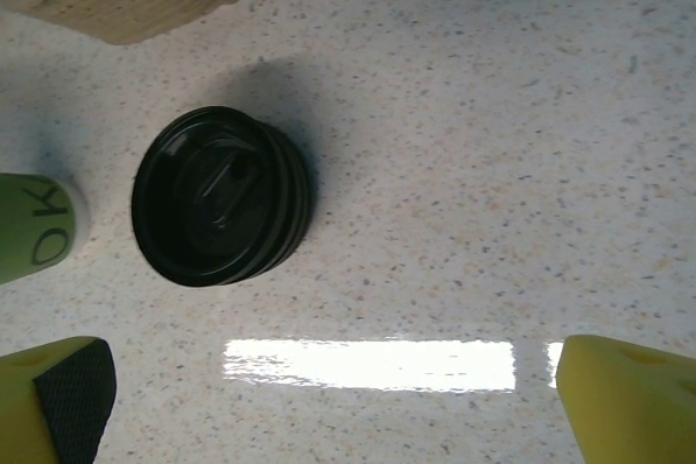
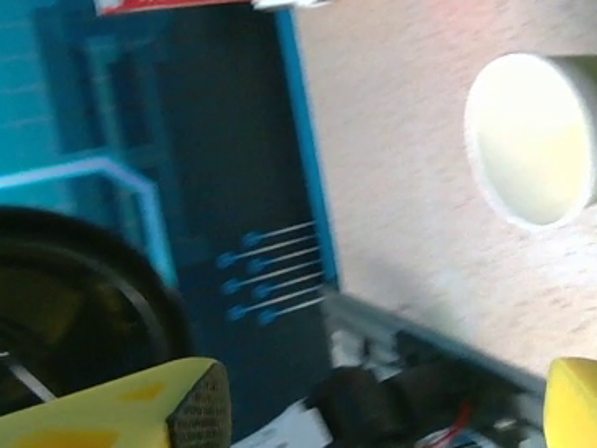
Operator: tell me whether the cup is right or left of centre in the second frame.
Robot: right
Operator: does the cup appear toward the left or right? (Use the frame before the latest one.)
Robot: left
